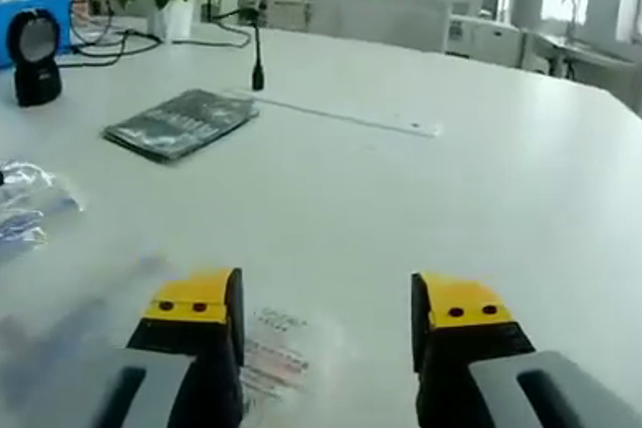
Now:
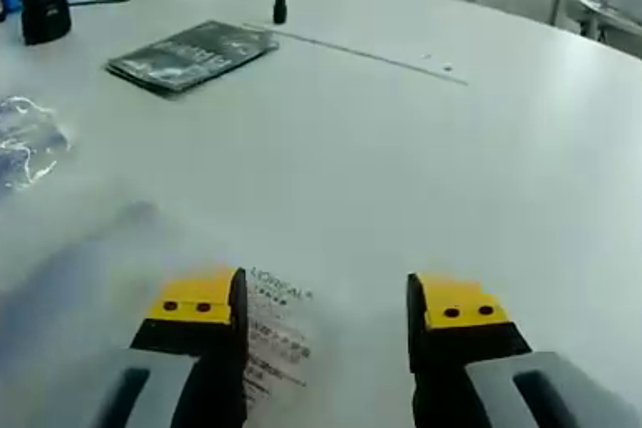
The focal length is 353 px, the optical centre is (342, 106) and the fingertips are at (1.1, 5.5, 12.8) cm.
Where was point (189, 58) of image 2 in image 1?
[180, 127]
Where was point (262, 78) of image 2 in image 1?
[249, 144]
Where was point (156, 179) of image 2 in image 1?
[164, 237]
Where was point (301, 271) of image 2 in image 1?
[299, 304]
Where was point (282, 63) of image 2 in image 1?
[265, 129]
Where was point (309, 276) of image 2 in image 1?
[307, 309]
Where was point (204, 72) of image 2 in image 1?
[195, 140]
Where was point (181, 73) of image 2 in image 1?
[174, 141]
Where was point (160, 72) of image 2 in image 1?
[154, 140]
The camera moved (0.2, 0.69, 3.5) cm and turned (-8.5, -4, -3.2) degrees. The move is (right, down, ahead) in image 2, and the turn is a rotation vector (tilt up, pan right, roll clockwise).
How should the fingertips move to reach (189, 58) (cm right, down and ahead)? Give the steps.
Same point in image 1: (180, 127)
Lens distortion: too large to triangulate
Depth ≈ 31.0 cm
Right of the camera ≈ -14.5 cm
Down from the camera ≈ -4.5 cm
Offset = (right, down, depth) − fingertips = (-14.5, -4.5, 31.0) − (1.1, 5.5, 12.8) = (-15.6, -10.0, 18.2) cm
Is that point where the fingertips would close? no
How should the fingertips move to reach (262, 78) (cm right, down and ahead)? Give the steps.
Same point in image 1: (249, 144)
Lens distortion: too large to triangulate
Depth ≈ 30.7 cm
Right of the camera = (x − centre x) × depth ÷ focal length = (262 − 342) × 30.7 ÷ 353 = -7.0 cm
Down from the camera = (y − centre y) × depth ÷ focal length = (78 − 106) × 30.7 ÷ 353 = -2.4 cm
Offset = (right, down, depth) − fingertips = (-7.0, -2.4, 30.7) − (1.1, 5.5, 12.8) = (-8.1, -7.9, 17.9) cm
Is that point where the fingertips would close? no
